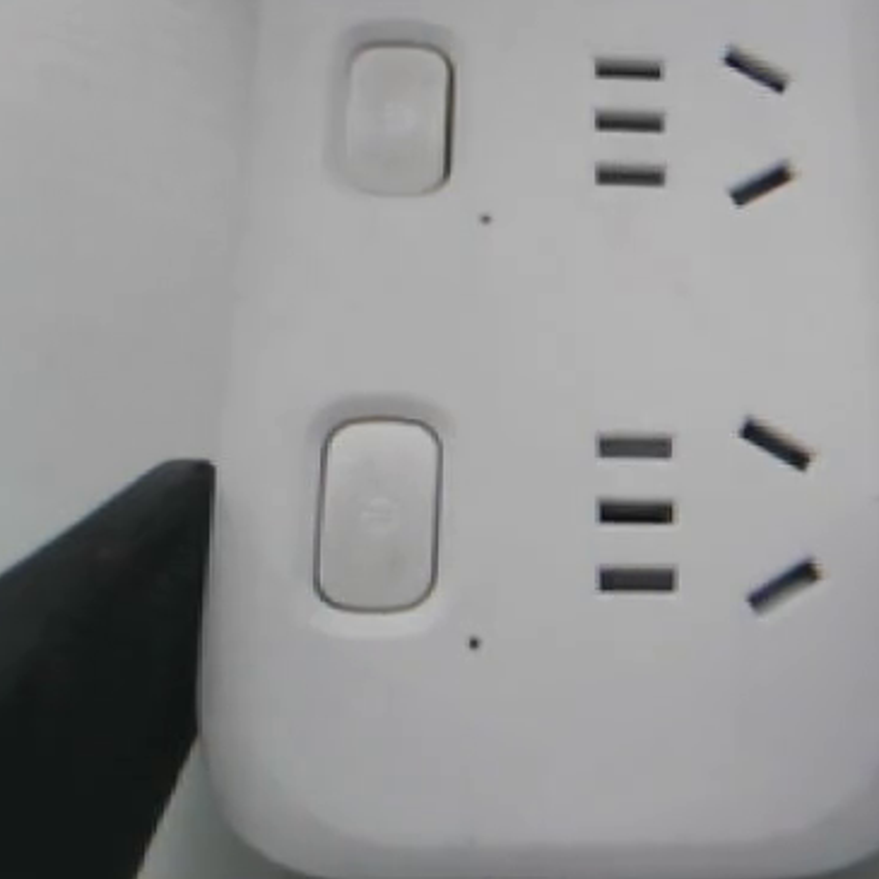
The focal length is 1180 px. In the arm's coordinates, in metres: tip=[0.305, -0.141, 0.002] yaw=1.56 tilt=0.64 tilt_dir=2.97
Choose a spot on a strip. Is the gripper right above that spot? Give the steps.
Strip: at (576, 309)
Going straight down, the gripper lands at: (587, 594)
Offset right in the image ≈ -0.001 m
Offset up in the image ≈ 0.028 m
Image right, in the arm's axes = (cos(yaw), sin(yaw)) = (cos(1.56), sin(1.56)) = (0.011, 1.000)
Image up, in the arm's axes = (-sin(yaw), cos(yaw)) = (-1.000, 0.011)
Move = offset right × image right + offset up × image up = -0.001 × (0.011, 1.000) + 0.028 × (-1.000, 0.011) = (-0.028, -0.001) m
Goal = tip + move = (0.305, -0.141) + (-0.028, -0.001) = (0.277, -0.142) m
Distance to move = √((-0.028)² + (-0.001)²) = 0.028 m
Lined up (within 0.02 m)? 0.028 ≥ 0.02, so no
